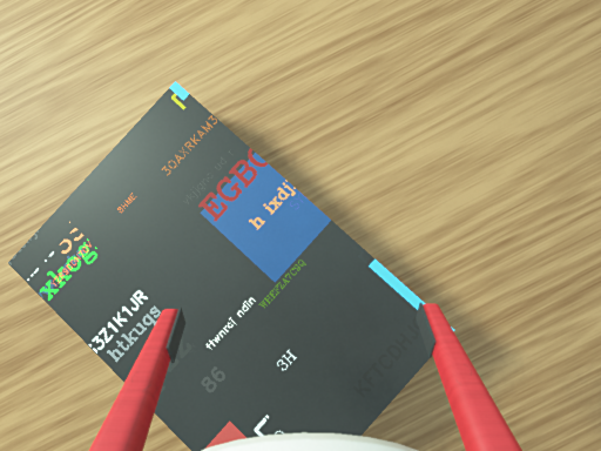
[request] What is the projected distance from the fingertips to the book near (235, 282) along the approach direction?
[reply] 4.5 cm
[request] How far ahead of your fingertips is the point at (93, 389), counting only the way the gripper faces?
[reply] 3.2 cm
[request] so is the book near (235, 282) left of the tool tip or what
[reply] yes
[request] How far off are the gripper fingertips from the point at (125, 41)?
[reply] 21.1 cm
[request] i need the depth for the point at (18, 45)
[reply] 24.2 cm
